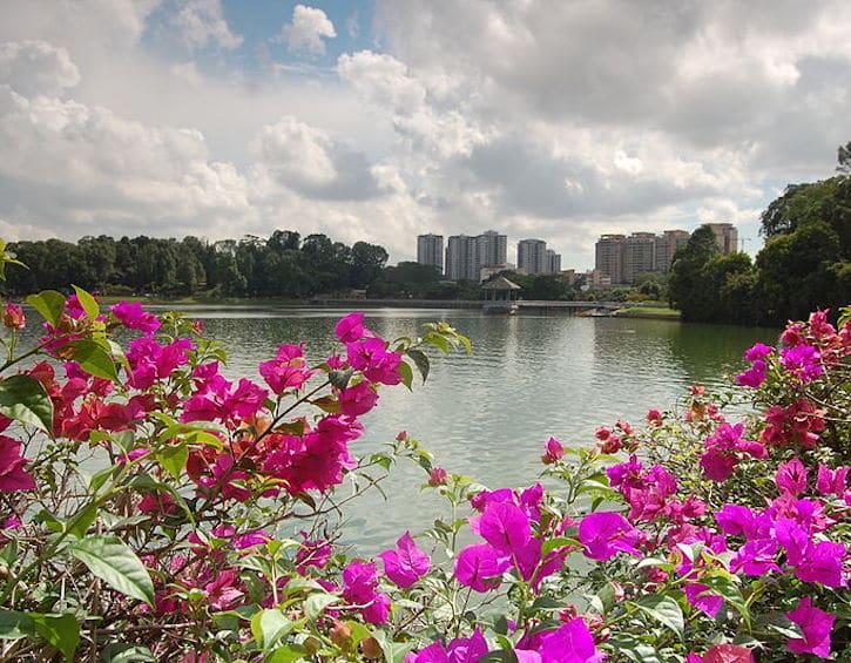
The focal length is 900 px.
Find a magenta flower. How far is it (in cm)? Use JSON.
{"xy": [562, 645], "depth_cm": 57.1}
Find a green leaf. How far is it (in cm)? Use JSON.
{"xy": [115, 566], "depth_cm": 56.9}
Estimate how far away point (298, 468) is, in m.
0.60
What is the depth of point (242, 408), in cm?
60.1
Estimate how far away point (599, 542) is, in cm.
58.4
